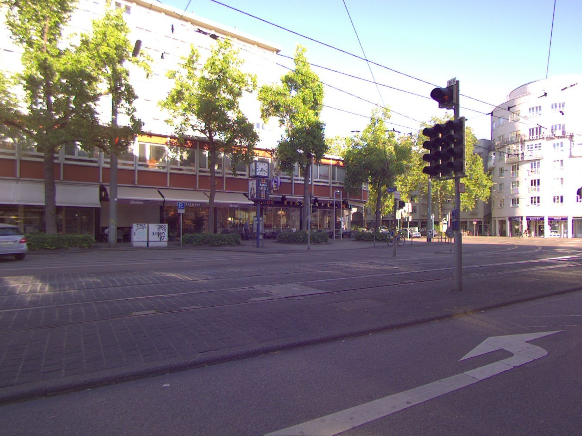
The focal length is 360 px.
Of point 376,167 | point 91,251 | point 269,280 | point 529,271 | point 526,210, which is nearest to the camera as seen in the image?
point 269,280

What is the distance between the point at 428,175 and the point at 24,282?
9.24 m

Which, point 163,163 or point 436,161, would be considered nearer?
point 436,161

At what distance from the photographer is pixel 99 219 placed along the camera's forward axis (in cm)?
2668

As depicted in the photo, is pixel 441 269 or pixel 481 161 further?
pixel 481 161

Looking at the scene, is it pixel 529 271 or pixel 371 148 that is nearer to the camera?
pixel 529 271

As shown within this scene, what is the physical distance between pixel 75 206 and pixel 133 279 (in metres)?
22.0

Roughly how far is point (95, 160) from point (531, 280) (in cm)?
2582

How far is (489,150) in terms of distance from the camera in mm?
66418

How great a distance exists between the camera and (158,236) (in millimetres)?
23014

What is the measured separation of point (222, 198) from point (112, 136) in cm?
967

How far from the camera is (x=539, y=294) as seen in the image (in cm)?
720

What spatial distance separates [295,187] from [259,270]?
23671 millimetres

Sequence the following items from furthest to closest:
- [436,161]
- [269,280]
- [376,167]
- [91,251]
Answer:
[376,167], [91,251], [269,280], [436,161]

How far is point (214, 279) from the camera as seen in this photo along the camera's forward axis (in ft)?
28.1

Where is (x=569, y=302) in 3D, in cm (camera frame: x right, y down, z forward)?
(521, 152, 659)

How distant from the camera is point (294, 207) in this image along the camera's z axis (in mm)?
36126

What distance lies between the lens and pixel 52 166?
2352 centimetres

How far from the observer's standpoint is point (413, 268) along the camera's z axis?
11087mm

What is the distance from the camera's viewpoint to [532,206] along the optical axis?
192 feet

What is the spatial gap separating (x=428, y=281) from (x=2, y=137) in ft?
103

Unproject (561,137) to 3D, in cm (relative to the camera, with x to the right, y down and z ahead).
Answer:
(4319, -1236, 5651)

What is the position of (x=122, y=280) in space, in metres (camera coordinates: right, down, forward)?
(-3.97, 1.41, 8.49)
